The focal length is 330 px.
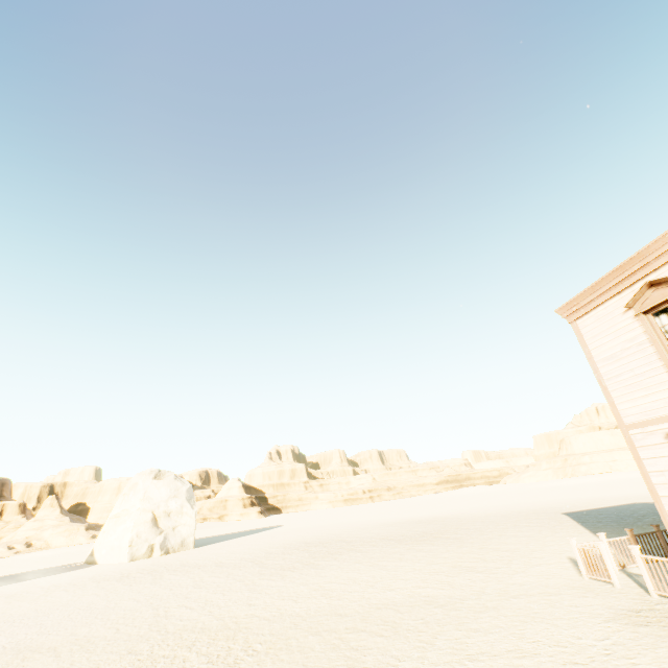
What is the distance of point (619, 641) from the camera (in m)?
6.02

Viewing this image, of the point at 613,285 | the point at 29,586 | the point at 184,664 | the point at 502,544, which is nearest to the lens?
the point at 184,664

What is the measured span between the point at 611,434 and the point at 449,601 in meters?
95.2

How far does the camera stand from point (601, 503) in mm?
27281

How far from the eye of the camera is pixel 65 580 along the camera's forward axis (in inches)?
803

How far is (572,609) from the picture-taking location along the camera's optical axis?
7.64m

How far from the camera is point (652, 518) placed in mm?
17922

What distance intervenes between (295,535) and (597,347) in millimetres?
29979

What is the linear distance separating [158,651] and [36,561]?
4340cm

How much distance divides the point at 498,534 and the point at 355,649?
1509cm

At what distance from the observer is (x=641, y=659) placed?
541cm

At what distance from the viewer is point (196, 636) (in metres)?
8.72

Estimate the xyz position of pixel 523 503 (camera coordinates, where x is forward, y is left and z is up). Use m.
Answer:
(35.66, -20.22, -18.11)

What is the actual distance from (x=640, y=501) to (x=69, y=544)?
228 feet

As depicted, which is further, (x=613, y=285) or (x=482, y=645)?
(x=613, y=285)

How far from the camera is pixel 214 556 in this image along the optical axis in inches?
910

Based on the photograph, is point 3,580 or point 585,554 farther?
point 3,580

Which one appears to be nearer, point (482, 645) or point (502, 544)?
point (482, 645)

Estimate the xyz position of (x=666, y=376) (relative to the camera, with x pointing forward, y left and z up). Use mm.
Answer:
(7254, -7220, -918)

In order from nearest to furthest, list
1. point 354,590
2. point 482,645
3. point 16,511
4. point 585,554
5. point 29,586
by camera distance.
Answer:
point 482,645, point 585,554, point 354,590, point 29,586, point 16,511

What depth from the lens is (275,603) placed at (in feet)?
35.1

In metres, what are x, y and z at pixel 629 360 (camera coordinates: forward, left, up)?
(8.00, -7.09, -0.64)

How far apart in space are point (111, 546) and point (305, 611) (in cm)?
2644
